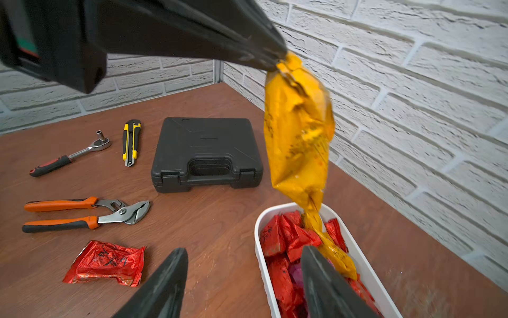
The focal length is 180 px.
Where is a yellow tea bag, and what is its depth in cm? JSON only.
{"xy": [298, 132], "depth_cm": 9.8}
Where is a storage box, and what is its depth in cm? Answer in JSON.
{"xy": [258, 228], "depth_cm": 29.6}
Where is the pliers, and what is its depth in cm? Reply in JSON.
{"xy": [92, 222], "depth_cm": 31.1}
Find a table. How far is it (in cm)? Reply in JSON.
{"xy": [220, 220], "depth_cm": 35.8}
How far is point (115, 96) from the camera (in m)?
0.63
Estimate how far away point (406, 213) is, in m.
0.44
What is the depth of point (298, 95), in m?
0.10
